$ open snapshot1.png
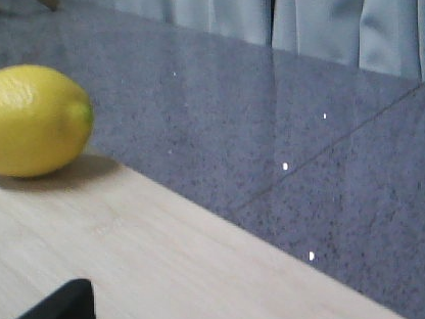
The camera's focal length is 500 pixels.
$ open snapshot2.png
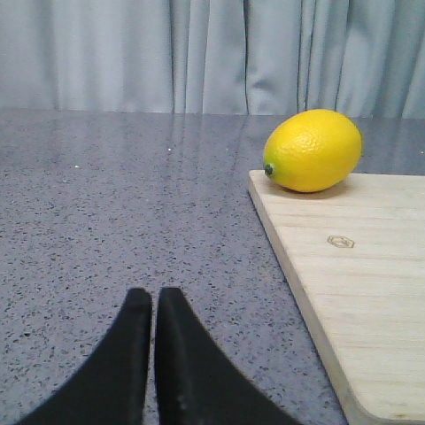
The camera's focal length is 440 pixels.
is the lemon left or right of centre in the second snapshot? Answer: right
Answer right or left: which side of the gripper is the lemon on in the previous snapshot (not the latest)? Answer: left
